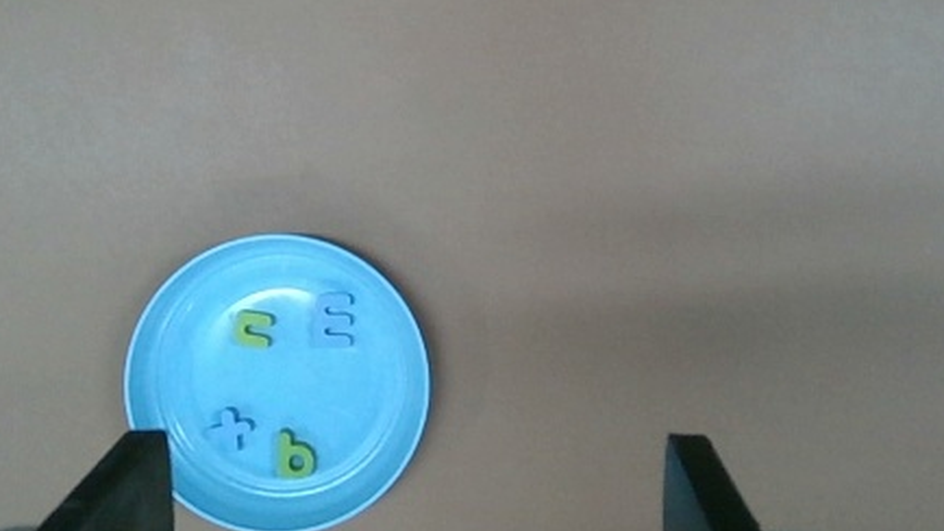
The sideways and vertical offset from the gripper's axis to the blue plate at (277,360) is 0.121 metres to the left and 0.106 metres down.
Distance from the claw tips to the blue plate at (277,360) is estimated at 0.430 metres.
